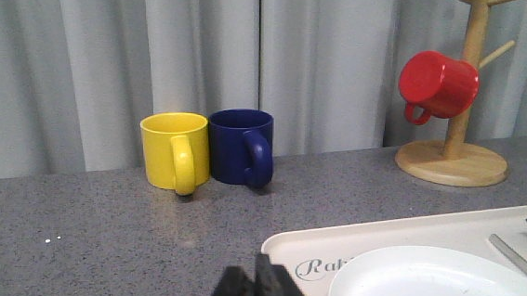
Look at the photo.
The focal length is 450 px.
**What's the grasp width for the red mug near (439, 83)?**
9.3 cm

